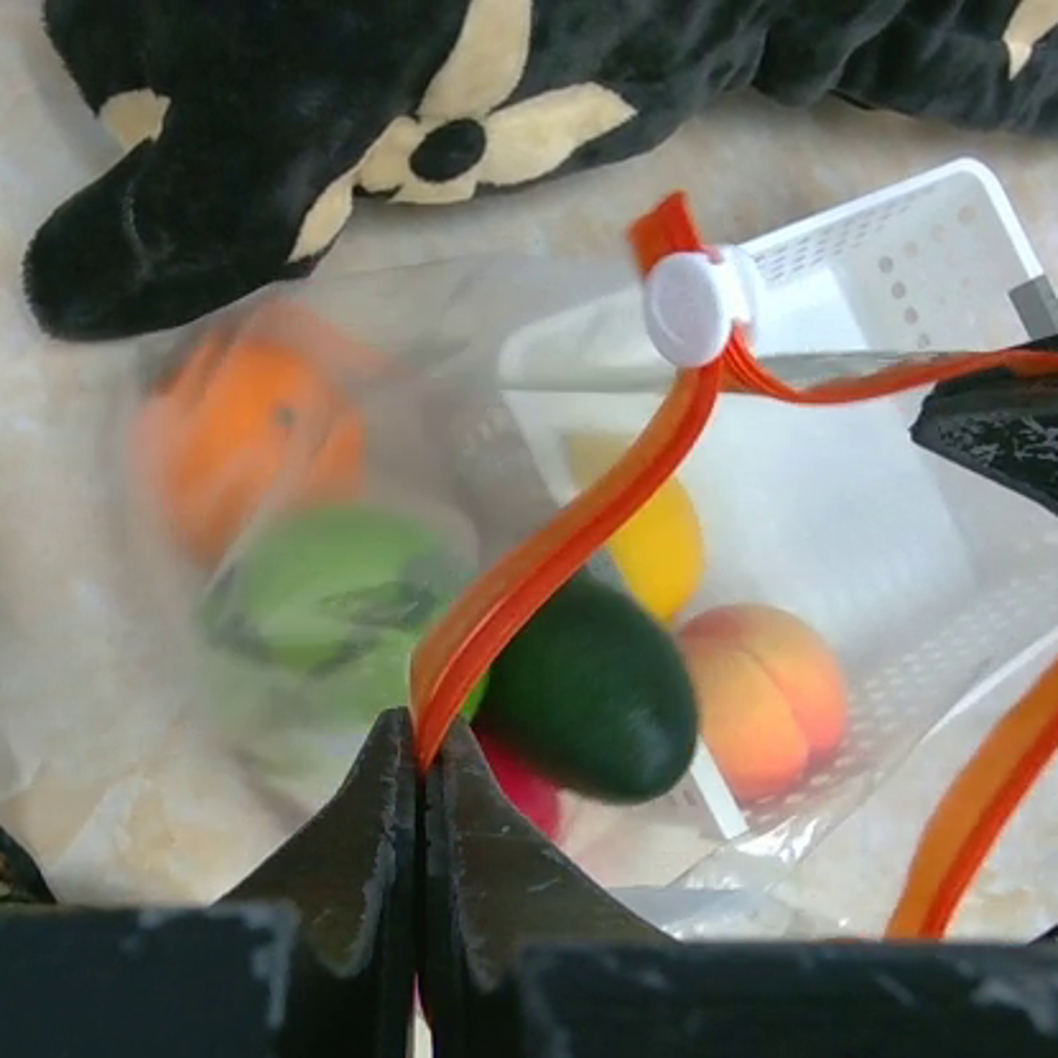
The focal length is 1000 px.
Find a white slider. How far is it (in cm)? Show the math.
Location: (699, 294)
Endpoints: (647, 315), (756, 302)
Apparent size = sqrt((756 - 647)^2 + (315 - 302)^2) = 110 px
Actual size ≈ 1.6 cm
Distance = focal length * actual size / apparent size = 1000 * 1.6 / 110 = 14.5 cm
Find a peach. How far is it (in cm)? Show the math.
Location: (768, 676)
Endpoints: (748, 605), (791, 787)
Apparent size = sqrt((791 - 748)^2 + (787 - 605)^2) = 187 px
Actual size ≈ 7.2 cm
Distance = focal length * actual size / apparent size = 1000 * 7.2 / 187 = 38.5 cm
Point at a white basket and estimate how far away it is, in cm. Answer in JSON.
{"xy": [936, 579], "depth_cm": 51.6}
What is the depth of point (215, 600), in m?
0.383
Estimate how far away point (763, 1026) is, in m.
0.031
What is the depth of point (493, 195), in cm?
41.8
